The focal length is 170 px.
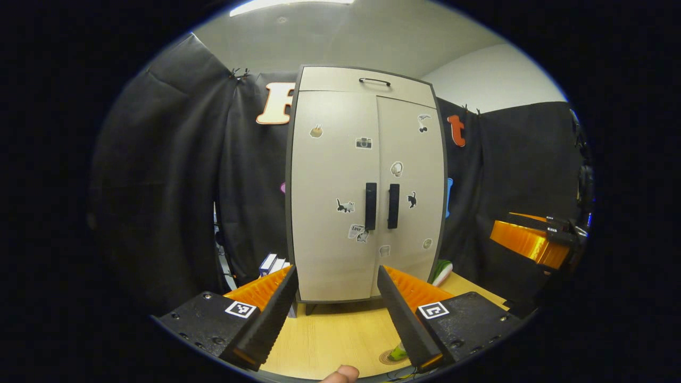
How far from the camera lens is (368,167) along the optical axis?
1.505 feet

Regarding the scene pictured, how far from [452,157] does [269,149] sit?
1081mm

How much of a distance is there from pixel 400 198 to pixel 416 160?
144mm

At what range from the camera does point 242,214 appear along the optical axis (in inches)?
30.11

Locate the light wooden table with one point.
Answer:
(340, 335)

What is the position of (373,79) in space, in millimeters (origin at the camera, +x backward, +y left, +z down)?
(-454, -118, -449)

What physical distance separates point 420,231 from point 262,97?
3.336 feet

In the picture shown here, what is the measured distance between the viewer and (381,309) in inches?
22.23

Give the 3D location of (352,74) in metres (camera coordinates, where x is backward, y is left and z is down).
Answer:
(-0.456, -0.045, -0.473)

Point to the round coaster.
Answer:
(385, 358)

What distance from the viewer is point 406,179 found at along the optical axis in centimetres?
47.6

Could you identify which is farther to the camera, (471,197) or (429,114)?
(471,197)

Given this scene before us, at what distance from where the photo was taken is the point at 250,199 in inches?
30.35

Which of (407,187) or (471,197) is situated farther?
(471,197)

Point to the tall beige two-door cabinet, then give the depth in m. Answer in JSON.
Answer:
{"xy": [367, 186], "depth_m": 0.450}

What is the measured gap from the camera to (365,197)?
461 millimetres

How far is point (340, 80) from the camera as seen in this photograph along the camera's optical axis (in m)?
0.453

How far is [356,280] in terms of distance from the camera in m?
0.476

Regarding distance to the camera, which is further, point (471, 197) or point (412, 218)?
point (471, 197)

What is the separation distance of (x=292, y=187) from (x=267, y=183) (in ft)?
1.359
